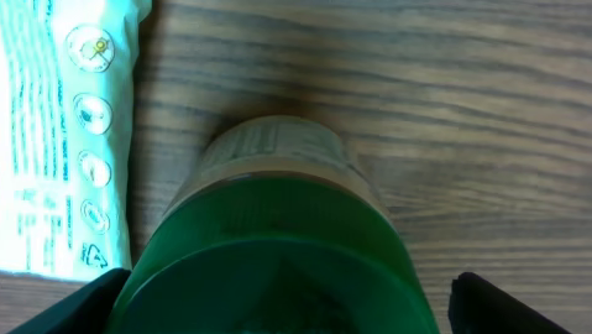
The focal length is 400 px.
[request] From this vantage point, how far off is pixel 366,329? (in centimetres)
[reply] Approximately 7.2 centimetres.
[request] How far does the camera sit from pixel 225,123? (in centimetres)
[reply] Approximately 14.6 centimetres.
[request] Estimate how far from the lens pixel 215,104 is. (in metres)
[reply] Approximately 0.143 metres.
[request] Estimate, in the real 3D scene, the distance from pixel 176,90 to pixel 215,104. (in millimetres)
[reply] Approximately 15 millimetres.
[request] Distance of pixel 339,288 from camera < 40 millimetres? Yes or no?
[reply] No.
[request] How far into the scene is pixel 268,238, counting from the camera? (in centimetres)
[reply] Approximately 6.6 centimetres.
